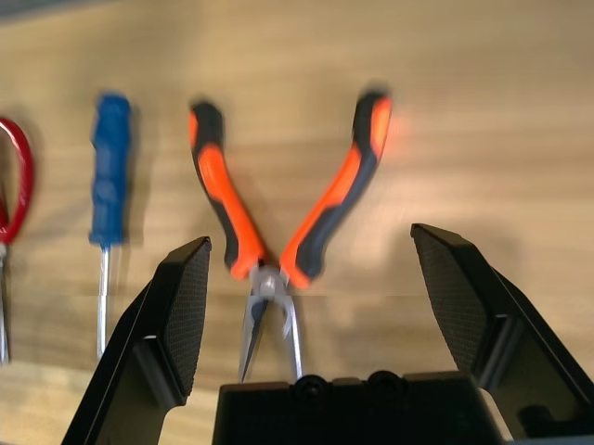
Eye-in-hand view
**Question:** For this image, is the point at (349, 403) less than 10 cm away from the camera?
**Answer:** Yes

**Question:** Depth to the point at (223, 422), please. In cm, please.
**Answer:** Its depth is about 6.1 cm.

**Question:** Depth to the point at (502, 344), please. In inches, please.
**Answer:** It's about 3.2 in away.

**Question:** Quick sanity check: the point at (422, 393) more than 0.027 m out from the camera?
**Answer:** Yes

